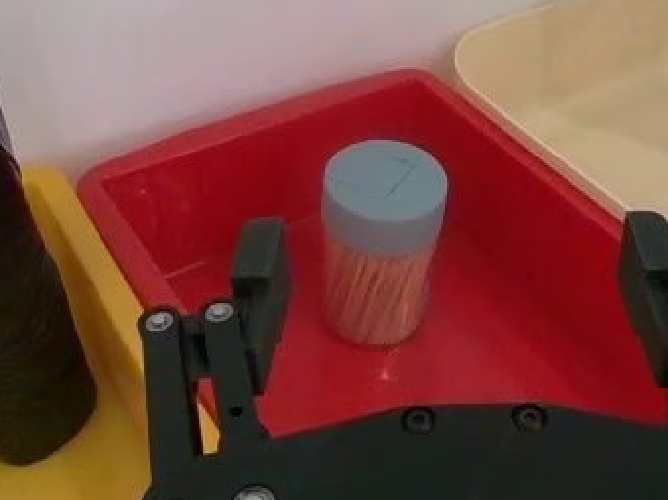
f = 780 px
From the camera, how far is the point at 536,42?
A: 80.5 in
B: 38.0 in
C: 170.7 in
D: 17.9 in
D: 17.9 in

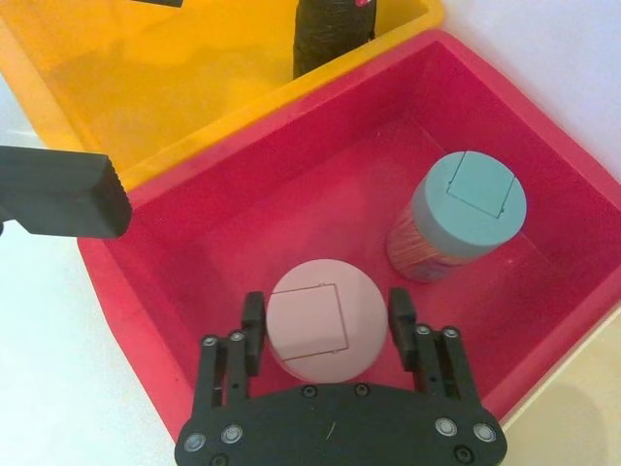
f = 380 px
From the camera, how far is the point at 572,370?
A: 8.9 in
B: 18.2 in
A: 8.9 in

